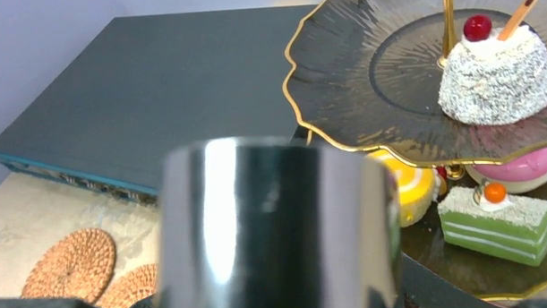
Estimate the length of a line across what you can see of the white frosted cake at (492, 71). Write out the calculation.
Actual size ≈ 4.2 cm
Edge pixels: (485, 38), (505, 123)
Size in the image = √((505 - 485)² + (123 - 38)²) = 87 px
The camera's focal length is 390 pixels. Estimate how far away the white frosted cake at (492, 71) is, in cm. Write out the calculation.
Depth = focal length × actual size / size in the image = 390 × 4.2 / 87 = 18.8 cm
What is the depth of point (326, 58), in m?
0.251
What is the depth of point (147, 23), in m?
0.582
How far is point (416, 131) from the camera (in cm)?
19.8
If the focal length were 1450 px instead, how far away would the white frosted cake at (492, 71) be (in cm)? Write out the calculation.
Depth = focal length × actual size / size in the image = 1450 × 4.2 / 87 = 70.0 cm
